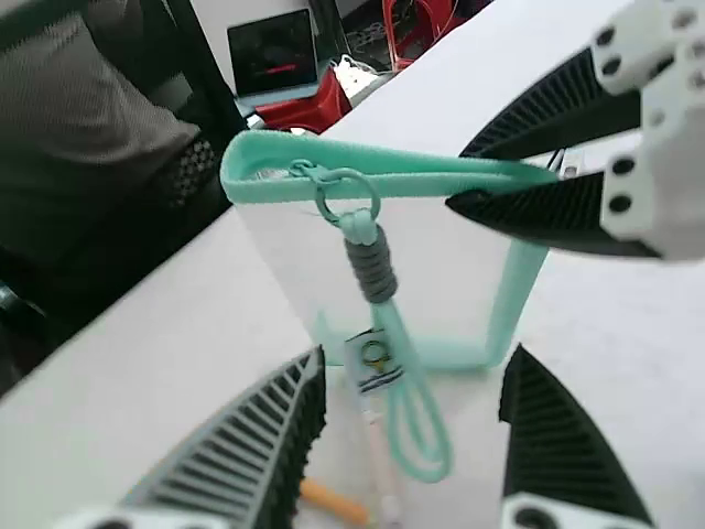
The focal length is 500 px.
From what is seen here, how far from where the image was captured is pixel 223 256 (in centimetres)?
52.7

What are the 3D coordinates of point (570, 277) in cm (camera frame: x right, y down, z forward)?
(15.8, 0.8, 36.5)

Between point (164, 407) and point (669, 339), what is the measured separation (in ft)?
1.25

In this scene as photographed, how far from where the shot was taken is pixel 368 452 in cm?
33.3

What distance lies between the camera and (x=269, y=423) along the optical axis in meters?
0.10

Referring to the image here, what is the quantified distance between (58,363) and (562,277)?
488 millimetres

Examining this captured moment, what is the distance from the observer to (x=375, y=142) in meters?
0.56

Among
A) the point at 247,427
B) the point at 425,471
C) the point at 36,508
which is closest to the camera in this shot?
the point at 247,427

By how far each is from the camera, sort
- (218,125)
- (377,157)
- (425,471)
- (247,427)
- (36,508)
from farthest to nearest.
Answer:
(218,125), (36,508), (425,471), (377,157), (247,427)

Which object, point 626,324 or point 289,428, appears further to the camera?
point 626,324

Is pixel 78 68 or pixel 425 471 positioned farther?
pixel 78 68

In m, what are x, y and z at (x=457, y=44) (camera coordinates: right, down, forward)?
(0.134, -0.284, 0.643)

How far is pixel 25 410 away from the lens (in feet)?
1.60

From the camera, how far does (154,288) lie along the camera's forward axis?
53.6 cm

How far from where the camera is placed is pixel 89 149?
743mm

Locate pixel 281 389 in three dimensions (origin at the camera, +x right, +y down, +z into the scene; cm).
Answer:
(-1.6, 2.8, 11.2)

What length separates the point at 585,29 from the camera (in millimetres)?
570

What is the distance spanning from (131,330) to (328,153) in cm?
39.3

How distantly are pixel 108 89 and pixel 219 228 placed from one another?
358 mm

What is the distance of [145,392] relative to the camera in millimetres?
444

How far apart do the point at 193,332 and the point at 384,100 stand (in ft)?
1.17

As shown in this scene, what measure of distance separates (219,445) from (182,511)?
0.01 m

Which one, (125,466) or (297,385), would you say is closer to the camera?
(297,385)
